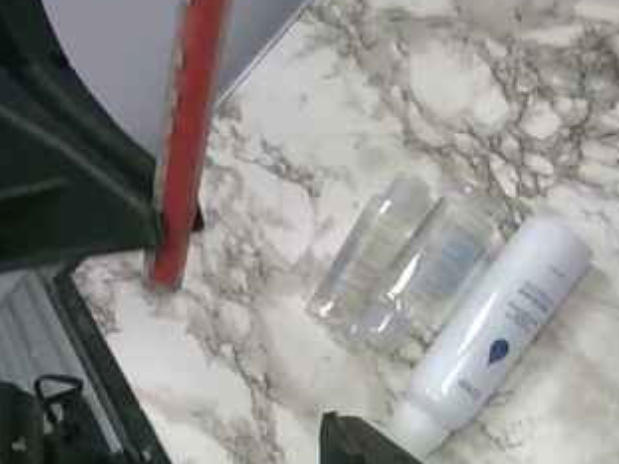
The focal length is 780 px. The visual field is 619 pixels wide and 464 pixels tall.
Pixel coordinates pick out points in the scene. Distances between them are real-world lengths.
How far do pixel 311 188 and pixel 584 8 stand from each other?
22.7cm

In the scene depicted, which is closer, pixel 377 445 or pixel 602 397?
pixel 377 445

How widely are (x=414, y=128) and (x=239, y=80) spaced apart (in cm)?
23.2

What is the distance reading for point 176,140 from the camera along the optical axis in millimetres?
208

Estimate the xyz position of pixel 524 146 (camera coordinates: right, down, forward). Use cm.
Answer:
(14.2, -5.5, 55.9)

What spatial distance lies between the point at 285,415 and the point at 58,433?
0.188 meters

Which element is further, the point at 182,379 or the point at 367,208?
the point at 182,379

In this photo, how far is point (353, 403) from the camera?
52.9 cm

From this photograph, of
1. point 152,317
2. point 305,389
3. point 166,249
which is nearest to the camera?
point 166,249

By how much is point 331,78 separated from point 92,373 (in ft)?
1.098

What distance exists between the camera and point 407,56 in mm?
663

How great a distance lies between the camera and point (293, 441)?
538 millimetres

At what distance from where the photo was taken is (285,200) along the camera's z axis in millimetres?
658

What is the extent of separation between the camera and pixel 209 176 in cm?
72.8

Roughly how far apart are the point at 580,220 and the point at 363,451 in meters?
0.423

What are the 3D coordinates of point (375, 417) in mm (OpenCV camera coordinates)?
(43, 122, 514)

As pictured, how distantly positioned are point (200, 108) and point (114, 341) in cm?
52.5

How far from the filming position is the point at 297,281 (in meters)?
0.608

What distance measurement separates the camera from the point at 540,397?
1.528 ft

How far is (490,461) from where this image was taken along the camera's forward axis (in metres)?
0.461

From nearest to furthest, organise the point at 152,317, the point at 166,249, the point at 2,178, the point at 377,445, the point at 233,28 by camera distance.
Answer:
the point at 377,445 < the point at 166,249 < the point at 2,178 < the point at 152,317 < the point at 233,28

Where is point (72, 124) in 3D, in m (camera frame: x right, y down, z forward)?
(-0.074, -0.034, 0.241)
